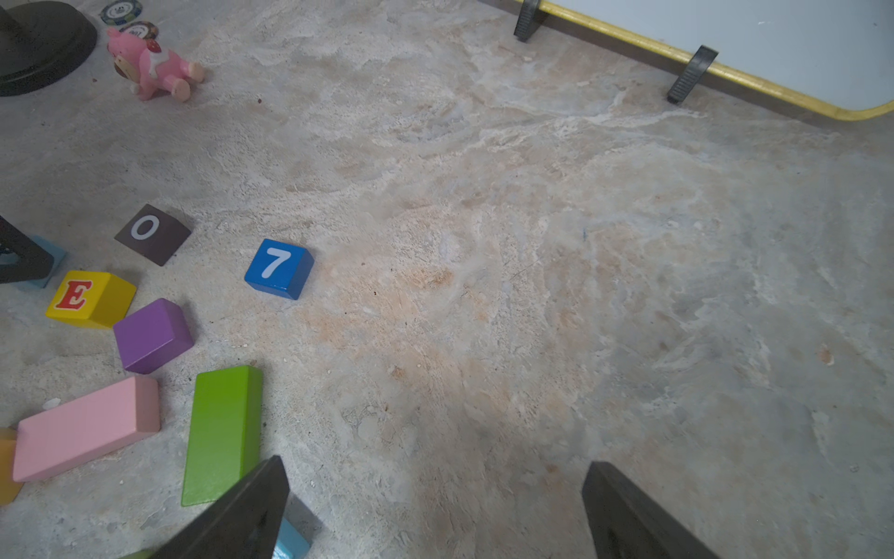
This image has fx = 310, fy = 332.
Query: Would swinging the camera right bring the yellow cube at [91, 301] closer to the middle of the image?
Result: no
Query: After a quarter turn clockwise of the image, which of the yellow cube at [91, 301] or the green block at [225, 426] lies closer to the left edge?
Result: the green block
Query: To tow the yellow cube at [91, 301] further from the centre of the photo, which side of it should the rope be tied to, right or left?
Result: left
